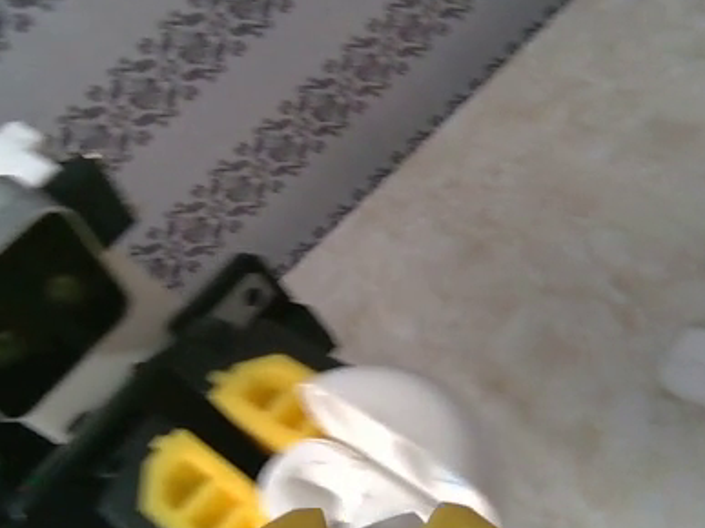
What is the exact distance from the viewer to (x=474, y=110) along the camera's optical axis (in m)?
0.71

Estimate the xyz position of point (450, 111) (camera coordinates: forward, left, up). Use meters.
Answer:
(0.807, -0.111, 0.170)

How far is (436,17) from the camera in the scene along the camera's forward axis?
74.8cm

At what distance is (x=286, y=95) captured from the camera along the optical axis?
0.71 meters

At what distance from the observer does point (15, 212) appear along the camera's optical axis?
15.5 centimetres

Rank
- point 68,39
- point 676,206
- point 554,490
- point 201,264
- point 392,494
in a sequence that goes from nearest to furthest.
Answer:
1. point 392,494
2. point 554,490
3. point 676,206
4. point 68,39
5. point 201,264

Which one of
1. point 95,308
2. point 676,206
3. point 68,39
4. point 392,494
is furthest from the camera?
point 68,39

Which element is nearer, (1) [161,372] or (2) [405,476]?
(2) [405,476]

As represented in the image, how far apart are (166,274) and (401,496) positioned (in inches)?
25.23

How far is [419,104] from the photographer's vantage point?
785mm

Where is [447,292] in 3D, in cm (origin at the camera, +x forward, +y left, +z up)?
(58.7, -7.8, -2.3)

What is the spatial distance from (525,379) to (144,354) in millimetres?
343

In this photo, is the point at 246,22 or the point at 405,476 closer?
the point at 405,476

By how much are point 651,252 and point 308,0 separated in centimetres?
39.0

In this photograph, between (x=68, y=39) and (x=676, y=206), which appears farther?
(x=68, y=39)

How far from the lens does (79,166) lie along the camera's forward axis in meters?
0.18

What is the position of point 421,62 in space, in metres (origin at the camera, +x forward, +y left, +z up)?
(0.764, -0.074, 0.213)

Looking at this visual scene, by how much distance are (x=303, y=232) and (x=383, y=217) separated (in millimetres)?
130

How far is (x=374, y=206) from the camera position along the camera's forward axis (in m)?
0.71

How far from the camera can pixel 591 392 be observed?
0.46m

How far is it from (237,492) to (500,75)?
2.093 feet

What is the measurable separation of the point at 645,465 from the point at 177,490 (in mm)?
336

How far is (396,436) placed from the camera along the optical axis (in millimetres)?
126
